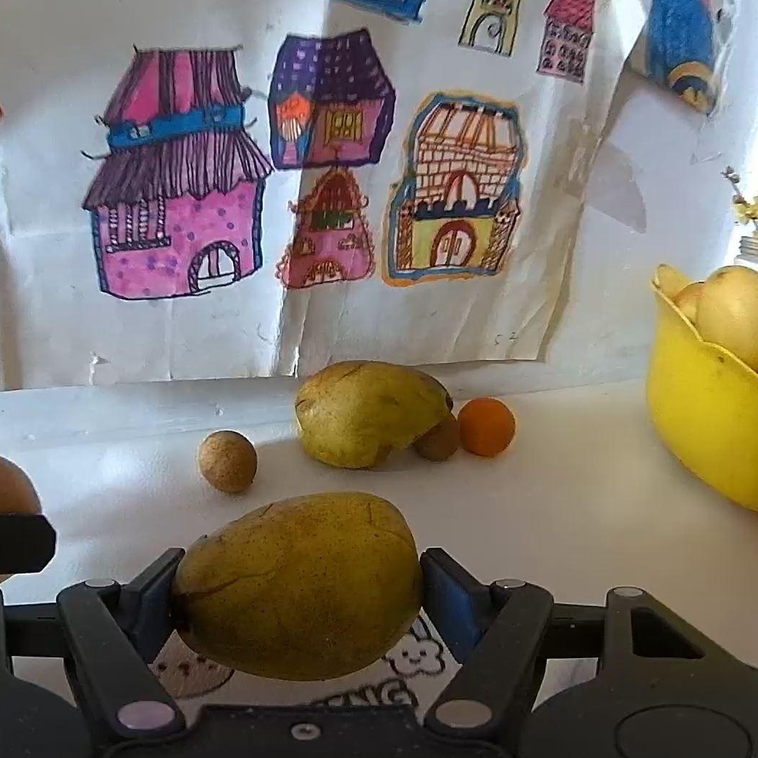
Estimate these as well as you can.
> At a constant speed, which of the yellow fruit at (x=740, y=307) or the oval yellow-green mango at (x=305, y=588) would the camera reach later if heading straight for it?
the yellow fruit
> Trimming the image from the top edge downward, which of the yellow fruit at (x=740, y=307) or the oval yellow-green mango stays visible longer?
the oval yellow-green mango
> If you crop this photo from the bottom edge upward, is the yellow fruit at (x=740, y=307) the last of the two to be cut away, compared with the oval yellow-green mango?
yes
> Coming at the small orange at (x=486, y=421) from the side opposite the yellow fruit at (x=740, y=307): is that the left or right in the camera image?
left
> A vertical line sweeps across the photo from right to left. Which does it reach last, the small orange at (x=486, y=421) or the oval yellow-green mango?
the oval yellow-green mango
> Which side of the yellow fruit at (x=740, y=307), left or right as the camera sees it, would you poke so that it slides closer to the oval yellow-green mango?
right
